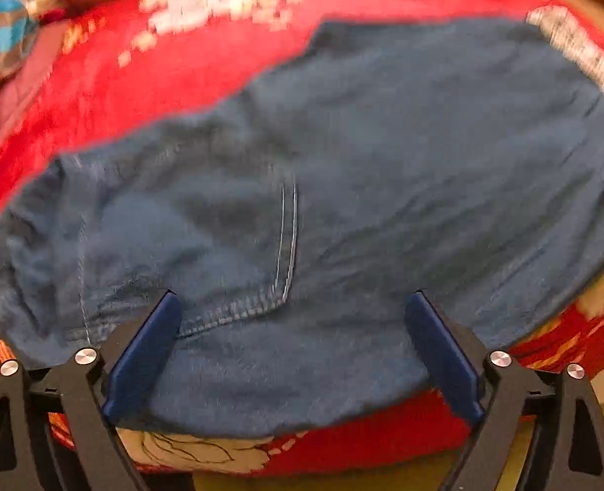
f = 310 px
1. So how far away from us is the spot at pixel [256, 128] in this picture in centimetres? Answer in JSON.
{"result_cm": 15.8}
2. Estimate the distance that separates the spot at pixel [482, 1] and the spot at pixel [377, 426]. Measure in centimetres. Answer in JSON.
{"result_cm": 43.7}
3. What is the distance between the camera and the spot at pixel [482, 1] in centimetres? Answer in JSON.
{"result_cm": 23.7}
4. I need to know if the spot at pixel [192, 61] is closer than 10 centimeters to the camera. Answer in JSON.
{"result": false}
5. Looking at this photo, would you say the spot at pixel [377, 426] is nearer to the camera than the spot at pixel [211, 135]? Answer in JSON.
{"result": true}
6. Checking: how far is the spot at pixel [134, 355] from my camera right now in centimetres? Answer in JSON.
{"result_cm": 7.7}
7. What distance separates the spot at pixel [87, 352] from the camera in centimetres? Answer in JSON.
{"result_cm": 6.9}
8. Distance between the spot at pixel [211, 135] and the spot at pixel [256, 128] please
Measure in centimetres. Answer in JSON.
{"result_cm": 2.5}
